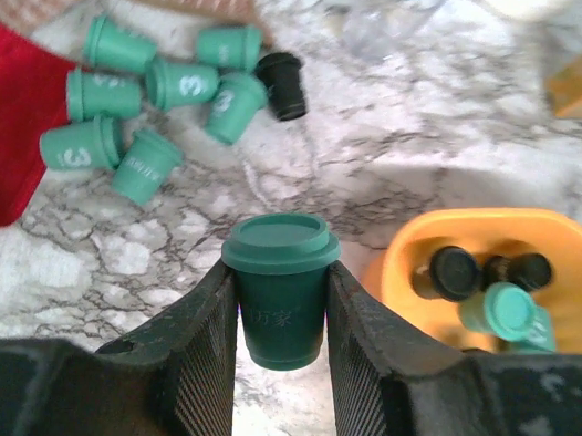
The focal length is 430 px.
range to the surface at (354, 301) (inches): 4.1
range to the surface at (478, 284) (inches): 10.8
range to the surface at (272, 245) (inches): 4.8
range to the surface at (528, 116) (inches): 15.1
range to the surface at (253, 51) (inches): 11.8
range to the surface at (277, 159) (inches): 12.4
